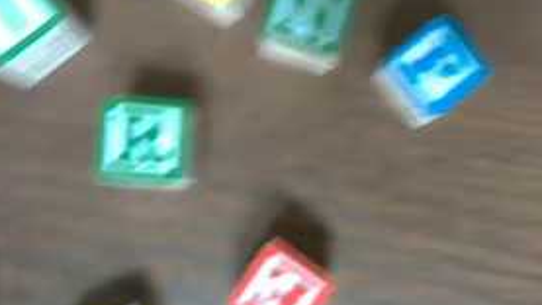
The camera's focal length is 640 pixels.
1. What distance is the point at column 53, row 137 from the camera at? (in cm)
Depth: 27.8 centimetres.
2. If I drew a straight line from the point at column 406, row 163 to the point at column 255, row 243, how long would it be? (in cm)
About 7.3 centimetres, straight-line.
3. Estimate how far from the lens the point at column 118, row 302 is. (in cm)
Roughly 27.2 centimetres from the viewpoint.
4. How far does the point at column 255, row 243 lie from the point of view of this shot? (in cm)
Somewhere near 27.1 centimetres.
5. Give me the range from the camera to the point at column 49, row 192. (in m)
It's roughly 0.276 metres from the lens.
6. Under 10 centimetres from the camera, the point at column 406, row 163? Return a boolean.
false
